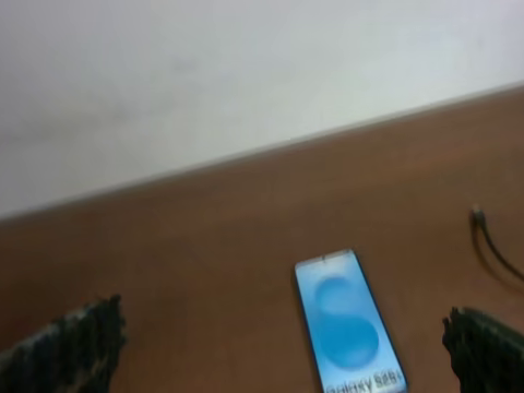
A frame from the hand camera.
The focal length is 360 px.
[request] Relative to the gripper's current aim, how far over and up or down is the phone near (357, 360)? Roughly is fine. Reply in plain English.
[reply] 6 centimeters right and 21 centimeters down in the gripper's own frame.
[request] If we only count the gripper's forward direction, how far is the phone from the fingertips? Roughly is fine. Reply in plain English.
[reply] About 16 centimeters.
